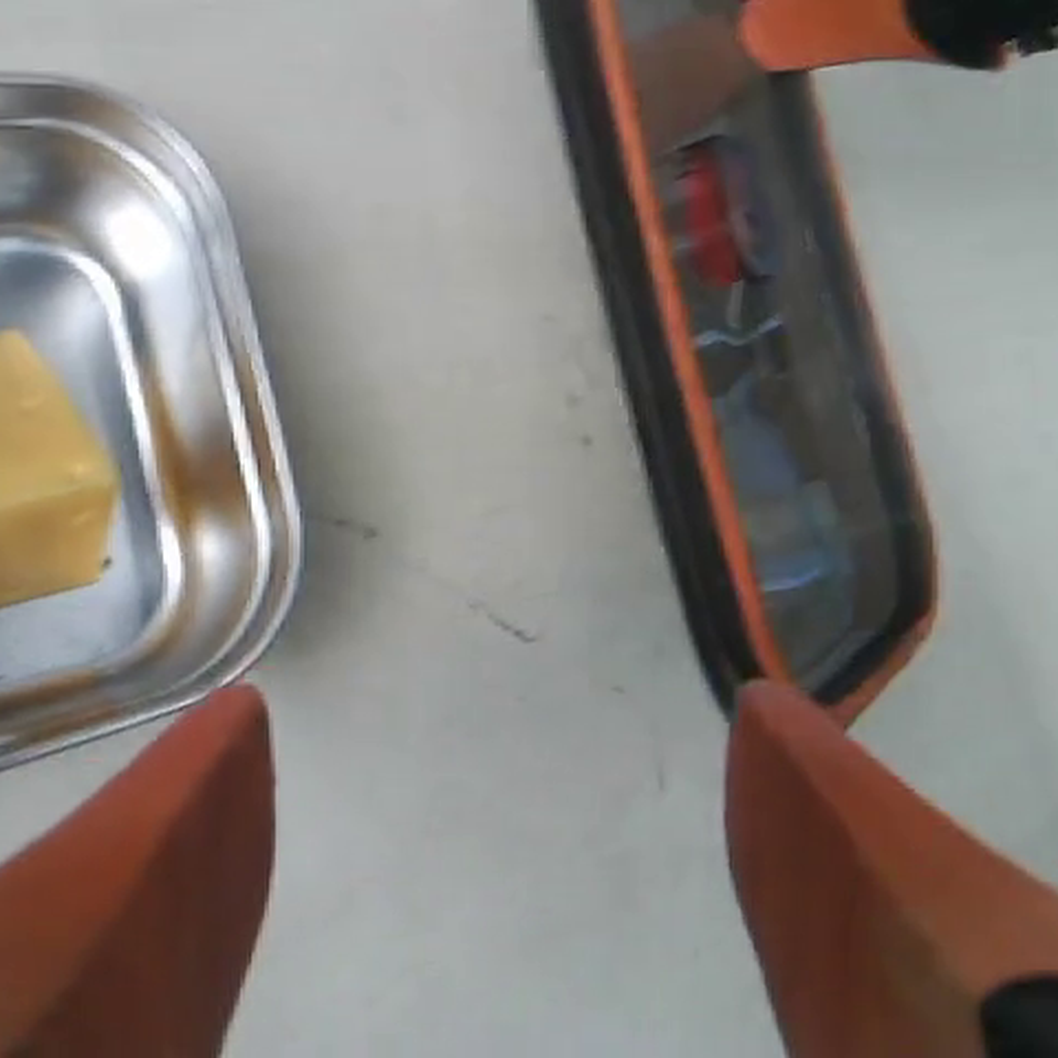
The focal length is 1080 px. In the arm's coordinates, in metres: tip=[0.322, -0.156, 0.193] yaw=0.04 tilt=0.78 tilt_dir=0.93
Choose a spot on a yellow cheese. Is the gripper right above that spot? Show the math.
Yellow cheese: pixel (23, 472)
Going straight down, the gripper lands at: (87, 742)
Error right in the picture ≈ -0.027 m
Error up in the picture ≈ 0.063 m
Picture right, in the arm's axes = (cos(yaw), sin(yaw)) = (cos(0.04), sin(0.04)) = (0.999, 0.040)
Picture up, in the arm's axes = (-sin(yaw), cos(yaw)) = (-0.040, 0.999)
Move = error right × picture right + error up × picture up = -0.027 × (0.999, 0.040) + 0.063 × (-0.040, 0.999) = (-0.029, 0.062) m
Goal = tip + move = (0.322, -0.156) + (-0.029, 0.062) = (0.293, -0.094) m
Length of the move = √((-0.029)² + 0.062²) = 0.068 m
Lined up (within 0.02 m)? 0.068 ≥ 0.02, so no
